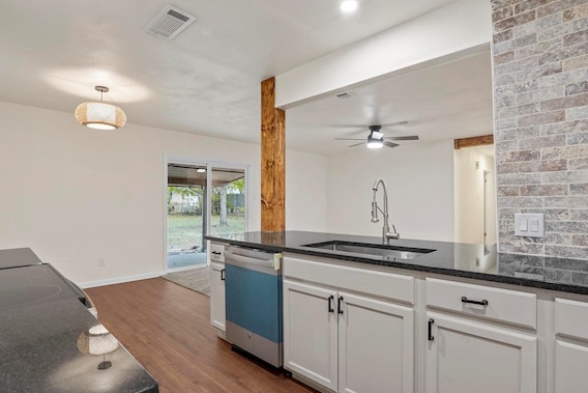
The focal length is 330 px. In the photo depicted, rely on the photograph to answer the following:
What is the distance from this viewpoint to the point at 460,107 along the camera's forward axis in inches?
167

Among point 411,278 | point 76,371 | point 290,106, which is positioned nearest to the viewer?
point 76,371

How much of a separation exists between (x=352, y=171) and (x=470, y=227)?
109 inches

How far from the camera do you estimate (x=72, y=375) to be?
0.60 m

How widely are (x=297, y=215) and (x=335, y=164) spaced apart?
5.41 ft

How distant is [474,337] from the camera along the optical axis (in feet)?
4.64

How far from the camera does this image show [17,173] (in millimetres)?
4092

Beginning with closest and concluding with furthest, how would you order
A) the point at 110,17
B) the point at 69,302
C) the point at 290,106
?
the point at 69,302 → the point at 110,17 → the point at 290,106

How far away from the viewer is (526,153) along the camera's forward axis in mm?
1767

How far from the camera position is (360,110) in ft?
14.4

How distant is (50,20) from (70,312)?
7.55 feet

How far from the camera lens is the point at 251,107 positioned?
4.30 meters

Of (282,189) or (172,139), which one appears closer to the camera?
(282,189)

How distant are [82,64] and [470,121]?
195 inches

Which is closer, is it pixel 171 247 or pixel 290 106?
pixel 290 106

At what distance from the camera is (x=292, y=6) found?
7.19 feet

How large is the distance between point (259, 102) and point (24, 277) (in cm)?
313

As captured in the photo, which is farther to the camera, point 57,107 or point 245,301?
point 57,107

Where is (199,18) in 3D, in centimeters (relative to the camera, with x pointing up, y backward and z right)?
(123, -229, -65)

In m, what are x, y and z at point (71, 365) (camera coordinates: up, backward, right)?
(-0.33, -0.64, -0.44)

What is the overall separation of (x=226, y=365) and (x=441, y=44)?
2695 millimetres

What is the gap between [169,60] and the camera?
293cm

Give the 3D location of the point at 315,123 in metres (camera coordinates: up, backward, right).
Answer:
(1.13, -5.18, 0.33)
